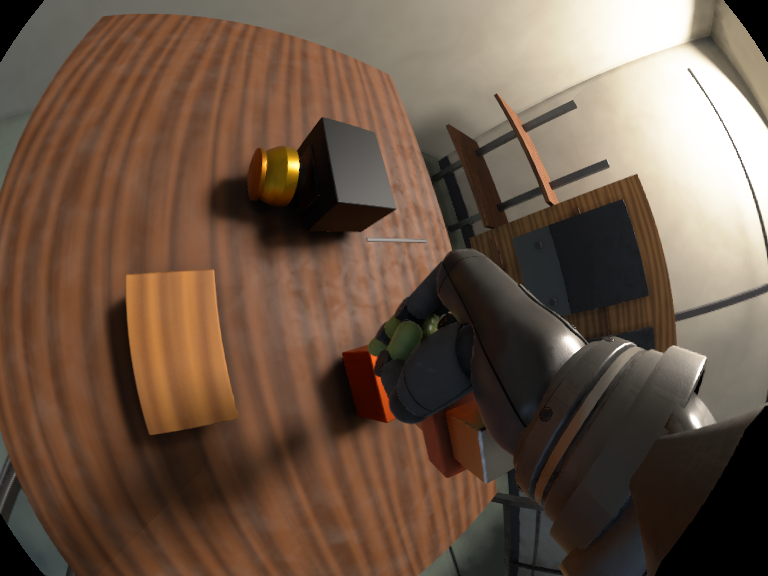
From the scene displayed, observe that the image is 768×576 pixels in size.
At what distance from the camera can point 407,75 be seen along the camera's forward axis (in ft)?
4.253

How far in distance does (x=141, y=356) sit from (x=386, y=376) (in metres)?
0.205

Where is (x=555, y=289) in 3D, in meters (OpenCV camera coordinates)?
(1.050, 0.009, 1.414)

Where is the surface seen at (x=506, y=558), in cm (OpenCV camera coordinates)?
(104.8, 231.5, 127.3)

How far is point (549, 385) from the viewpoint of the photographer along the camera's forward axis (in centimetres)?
6.0

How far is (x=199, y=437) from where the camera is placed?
20.2 centimetres

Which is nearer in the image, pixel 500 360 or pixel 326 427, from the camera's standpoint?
pixel 500 360

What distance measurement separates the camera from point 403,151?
21.46 inches

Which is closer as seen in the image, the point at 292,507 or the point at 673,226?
the point at 292,507

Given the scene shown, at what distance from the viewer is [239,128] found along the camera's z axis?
0.303 meters

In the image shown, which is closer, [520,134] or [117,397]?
[117,397]

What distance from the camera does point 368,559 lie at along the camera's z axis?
26.5cm

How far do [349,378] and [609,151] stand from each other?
226.4cm

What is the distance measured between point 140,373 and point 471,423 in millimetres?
248

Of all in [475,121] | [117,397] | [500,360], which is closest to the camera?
[500,360]

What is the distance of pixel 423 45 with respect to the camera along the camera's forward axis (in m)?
1.059

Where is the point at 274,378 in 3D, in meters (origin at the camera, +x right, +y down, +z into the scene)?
(-0.124, 0.103, 0.276)

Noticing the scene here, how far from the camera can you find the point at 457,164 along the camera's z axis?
203.5cm

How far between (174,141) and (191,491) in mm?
417

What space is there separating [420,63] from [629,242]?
1.588 m

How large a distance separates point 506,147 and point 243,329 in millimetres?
2416

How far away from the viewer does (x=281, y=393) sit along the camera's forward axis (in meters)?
0.276

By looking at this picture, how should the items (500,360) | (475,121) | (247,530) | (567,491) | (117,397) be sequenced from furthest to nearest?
(475,121)
(247,530)
(117,397)
(500,360)
(567,491)
